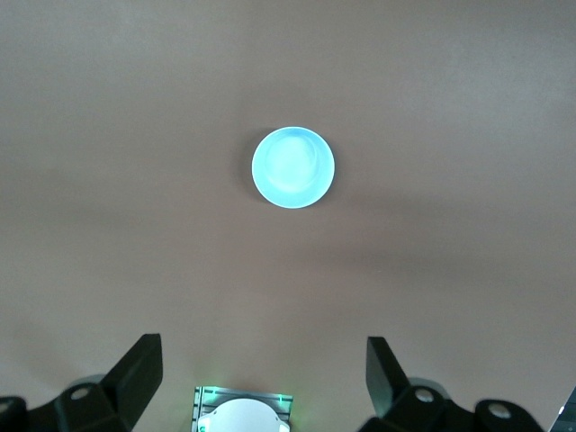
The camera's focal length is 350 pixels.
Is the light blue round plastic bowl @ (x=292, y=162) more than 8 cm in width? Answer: yes
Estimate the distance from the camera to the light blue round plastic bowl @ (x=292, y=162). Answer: 54.4 cm
